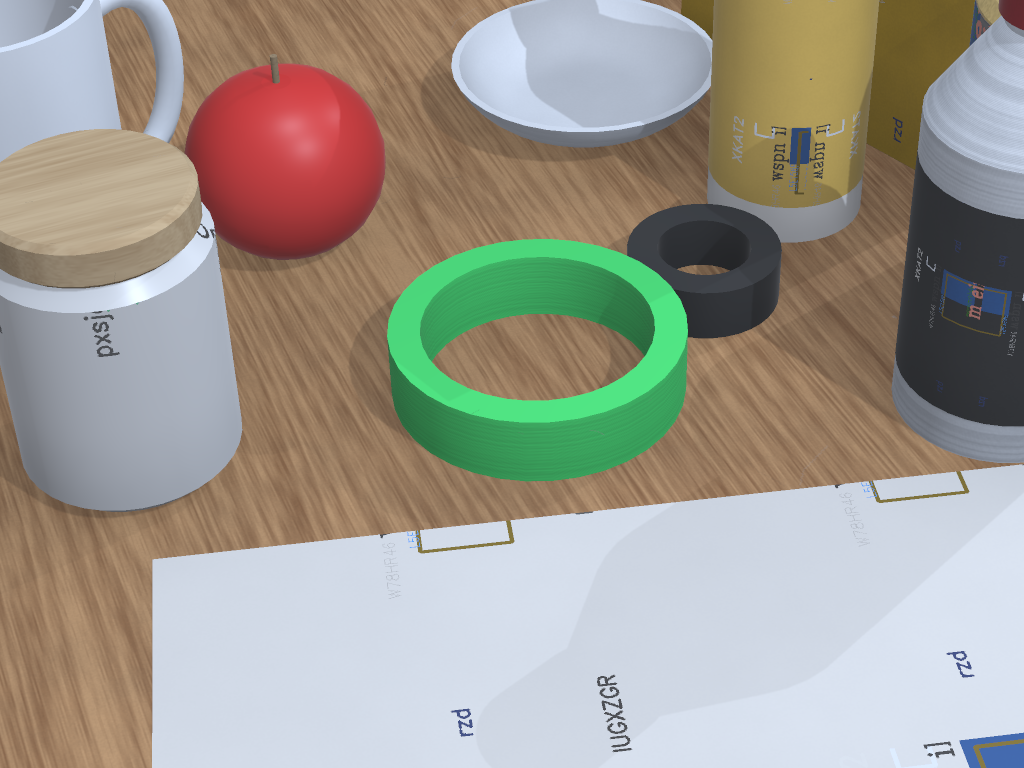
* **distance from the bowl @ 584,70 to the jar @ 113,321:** 30.1 cm
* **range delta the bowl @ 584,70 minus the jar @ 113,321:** 24.2 cm
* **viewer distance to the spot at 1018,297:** 62.4 cm
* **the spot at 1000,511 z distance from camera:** 64.7 cm
